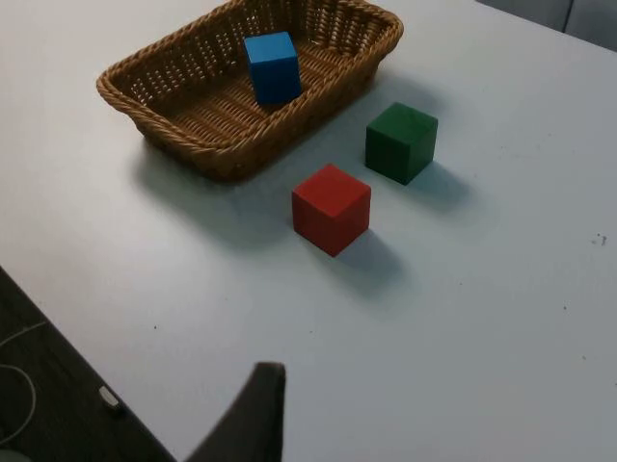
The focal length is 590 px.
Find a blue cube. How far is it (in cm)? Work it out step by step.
Pixel: (273, 57)
Opposite edges: (268, 35), (280, 102)
Apparent span = √((280 − 268)² + (102 − 35)²) = 68 px
Real span ≈ 7.2 cm
Distance = focal length × real span / apparent span = 590 × 7.2 / 68 = 62.5 cm
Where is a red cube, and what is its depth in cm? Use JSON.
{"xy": [331, 204], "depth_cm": 48.8}
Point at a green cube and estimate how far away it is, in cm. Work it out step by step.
Pixel: (401, 137)
Opposite edges: (386, 175), (414, 110)
Apparent span = √((414 − 386)² + (175 − 110)²) = 71 px
Real span ≈ 6.8 cm
Distance = focal length × real span / apparent span = 590 × 6.8 / 71 = 56.5 cm
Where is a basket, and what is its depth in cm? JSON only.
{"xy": [183, 89], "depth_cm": 66.8}
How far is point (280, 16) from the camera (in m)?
0.737
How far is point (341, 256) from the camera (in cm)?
51.6
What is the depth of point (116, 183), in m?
0.590
